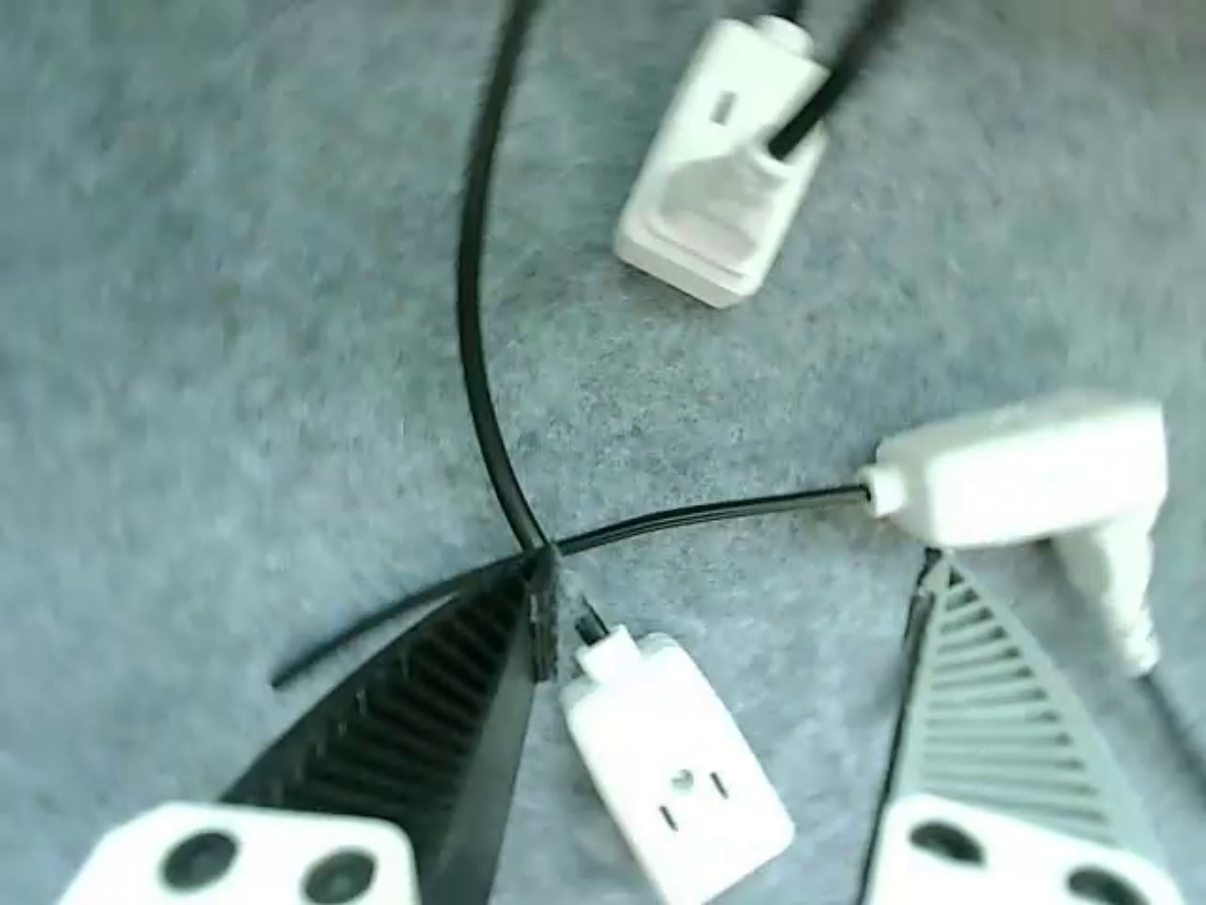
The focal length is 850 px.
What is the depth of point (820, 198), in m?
0.185
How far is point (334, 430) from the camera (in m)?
0.177
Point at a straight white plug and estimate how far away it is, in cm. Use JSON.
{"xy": [726, 140], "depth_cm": 15.8}
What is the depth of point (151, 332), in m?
0.173
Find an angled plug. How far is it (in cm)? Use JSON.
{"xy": [1018, 472], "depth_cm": 16.4}
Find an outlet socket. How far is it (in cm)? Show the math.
Location: (679, 802)
Edge pixels: (604, 797), (733, 720)
Size in the image = √((733 − 604)² + (797 − 720)²) = 150 px
Real size ≈ 2.9 cm
Distance = focal length × real size ÷ size in the image = 850 × 2.9 ÷ 150 = 16.4 cm
